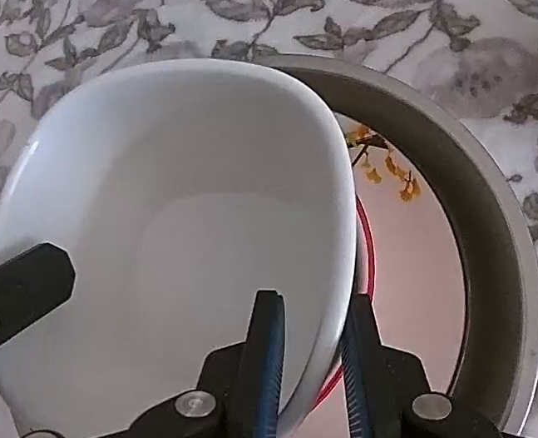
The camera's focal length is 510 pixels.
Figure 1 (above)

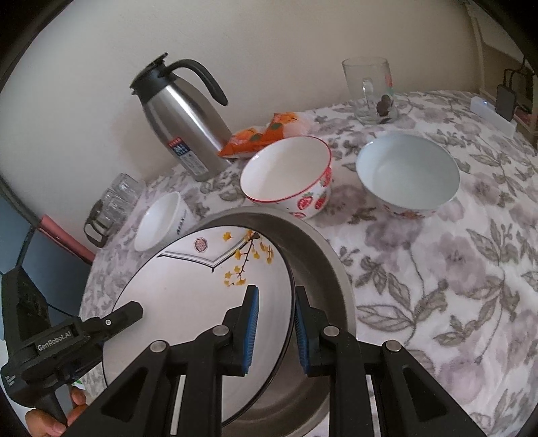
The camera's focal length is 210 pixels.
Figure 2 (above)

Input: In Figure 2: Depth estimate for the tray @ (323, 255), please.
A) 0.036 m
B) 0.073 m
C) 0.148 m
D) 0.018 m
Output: C
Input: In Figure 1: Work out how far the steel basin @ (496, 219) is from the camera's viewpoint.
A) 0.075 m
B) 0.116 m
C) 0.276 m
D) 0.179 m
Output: D
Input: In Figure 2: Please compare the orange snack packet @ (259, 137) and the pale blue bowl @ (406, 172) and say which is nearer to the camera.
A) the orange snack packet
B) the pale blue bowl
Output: B
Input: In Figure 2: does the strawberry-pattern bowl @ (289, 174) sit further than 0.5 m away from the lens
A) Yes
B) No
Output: B
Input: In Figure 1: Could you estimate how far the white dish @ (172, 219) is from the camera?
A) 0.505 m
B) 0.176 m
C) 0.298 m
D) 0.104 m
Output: B
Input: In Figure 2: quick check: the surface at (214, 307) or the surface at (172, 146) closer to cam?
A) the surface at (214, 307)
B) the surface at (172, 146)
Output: A
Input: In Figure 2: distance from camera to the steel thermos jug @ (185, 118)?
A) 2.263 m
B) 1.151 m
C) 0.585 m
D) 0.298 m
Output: D
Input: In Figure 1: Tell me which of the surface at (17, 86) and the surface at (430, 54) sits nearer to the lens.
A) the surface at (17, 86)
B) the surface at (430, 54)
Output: B
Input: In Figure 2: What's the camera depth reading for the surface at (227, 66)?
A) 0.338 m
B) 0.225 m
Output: A
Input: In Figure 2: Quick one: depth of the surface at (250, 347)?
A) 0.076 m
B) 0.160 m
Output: A
